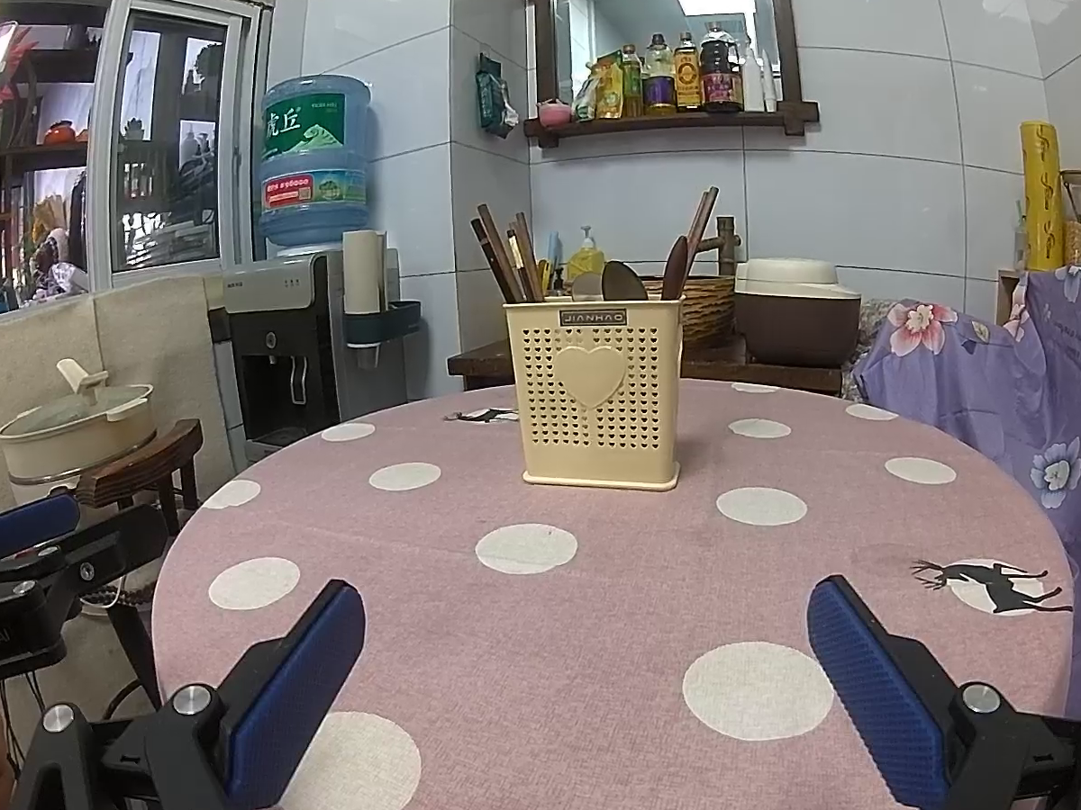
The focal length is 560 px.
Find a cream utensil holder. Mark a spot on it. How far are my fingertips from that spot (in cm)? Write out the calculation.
Where the fingertips would meet: at (590, 576), depth ≈ 12.9 cm
Cream utensil holder: at (601, 402), depth ≈ 44.3 cm
Ahead = object depth − fingertip depth = 44.3 − 12.9 = 31.4 cm
Right of the fingertips ≈ 1.1 cm
Down from the fingertips ≈ -5.4 cm
Straight-line distance = √(ahead² + right² + down²) = √(31.4² + 1.1² + (-5.4)²) = 31.9 cm
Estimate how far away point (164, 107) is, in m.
0.890
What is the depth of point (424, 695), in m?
0.232
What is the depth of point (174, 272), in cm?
97.3
